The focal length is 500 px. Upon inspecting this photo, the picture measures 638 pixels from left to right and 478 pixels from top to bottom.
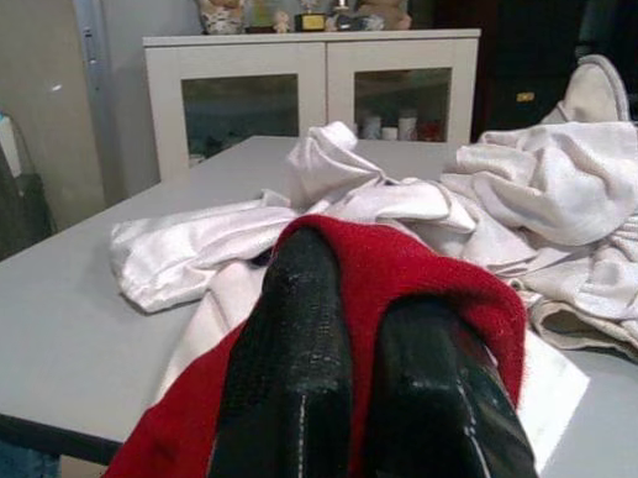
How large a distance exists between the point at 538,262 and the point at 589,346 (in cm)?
5.9

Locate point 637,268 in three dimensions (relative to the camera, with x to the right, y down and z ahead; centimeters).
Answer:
(18.3, 1.7, 29.5)

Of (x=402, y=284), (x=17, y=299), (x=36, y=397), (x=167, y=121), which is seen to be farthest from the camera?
(x=167, y=121)

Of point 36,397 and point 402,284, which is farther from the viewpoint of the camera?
point 36,397

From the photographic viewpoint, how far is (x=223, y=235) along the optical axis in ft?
1.216

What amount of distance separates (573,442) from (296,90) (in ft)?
3.170

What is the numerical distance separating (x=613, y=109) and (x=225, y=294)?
345 mm

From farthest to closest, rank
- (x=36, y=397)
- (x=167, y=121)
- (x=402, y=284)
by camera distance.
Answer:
1. (x=167, y=121)
2. (x=36, y=397)
3. (x=402, y=284)

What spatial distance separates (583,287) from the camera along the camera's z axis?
29.2 centimetres

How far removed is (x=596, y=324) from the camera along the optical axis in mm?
274

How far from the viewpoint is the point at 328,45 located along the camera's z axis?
105.3 centimetres

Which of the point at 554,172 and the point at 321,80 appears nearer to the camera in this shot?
the point at 554,172

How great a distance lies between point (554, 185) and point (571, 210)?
0.019 meters

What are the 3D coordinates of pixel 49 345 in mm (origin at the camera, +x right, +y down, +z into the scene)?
(-157, 62, 290)

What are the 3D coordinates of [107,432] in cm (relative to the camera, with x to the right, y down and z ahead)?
(-9.5, 8.7, 22.5)

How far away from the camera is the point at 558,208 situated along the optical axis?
318 millimetres

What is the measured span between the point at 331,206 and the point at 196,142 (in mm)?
782

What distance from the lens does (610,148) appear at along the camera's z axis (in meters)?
0.352

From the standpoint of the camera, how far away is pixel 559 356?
257 mm

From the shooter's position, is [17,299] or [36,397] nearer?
[36,397]

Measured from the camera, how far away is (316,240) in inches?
3.07

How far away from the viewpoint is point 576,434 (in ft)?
0.711

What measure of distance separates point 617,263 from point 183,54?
881 mm
